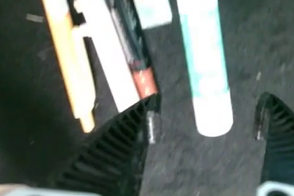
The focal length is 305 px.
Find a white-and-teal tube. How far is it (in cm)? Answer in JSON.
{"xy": [204, 51], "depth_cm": 16.5}
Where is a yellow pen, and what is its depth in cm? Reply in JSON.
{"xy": [56, 11], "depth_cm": 15.9}
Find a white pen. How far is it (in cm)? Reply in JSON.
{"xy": [89, 11], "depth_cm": 16.0}
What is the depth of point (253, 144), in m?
0.195
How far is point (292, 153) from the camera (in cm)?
9.5
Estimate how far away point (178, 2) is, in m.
0.163
